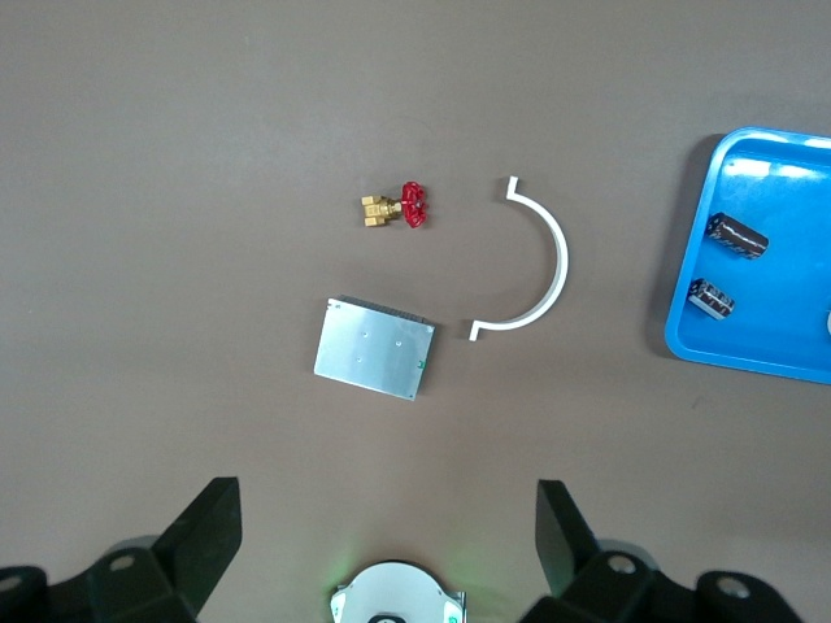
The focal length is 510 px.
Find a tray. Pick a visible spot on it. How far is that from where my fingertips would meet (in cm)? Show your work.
Where the fingertips would meet: at (388, 507), depth ≈ 16.4 cm
Tray: at (769, 175), depth ≈ 56.6 cm
Ahead = object depth − fingertip depth = 56.6 − 16.4 = 40.2 cm
Right of the fingertips ≈ 40.7 cm
Down from the fingertips ≈ -22.3 cm
Total distance = √(ahead² + right² + down²) = √(40.2² + 40.7² + (-22.3)²) = 61.4 cm
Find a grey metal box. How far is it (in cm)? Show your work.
Position in the image: (373, 347)
Opposite edges: (322, 333), (426, 361)
Size in pixels = √((426 − 322)² + (361 − 333)²) = 108 px
Real size ≈ 13.0 cm
Distance = focal length × real size / size in pixels = 510 × 13.0 / 108 = 61.4 cm
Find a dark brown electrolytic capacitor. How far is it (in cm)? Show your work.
Position in the image: (725, 230)
Opposite edges: (709, 221), (762, 251)
Size in pixels = √((762 − 709)² + (251 − 221)²) = 61 px
Real size ≈ 6.4 cm
Distance = focal length × real size / size in pixels = 510 × 6.4 / 61 = 53.5 cm
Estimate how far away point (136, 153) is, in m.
0.615
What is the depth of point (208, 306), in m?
0.651
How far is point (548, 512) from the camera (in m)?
0.136
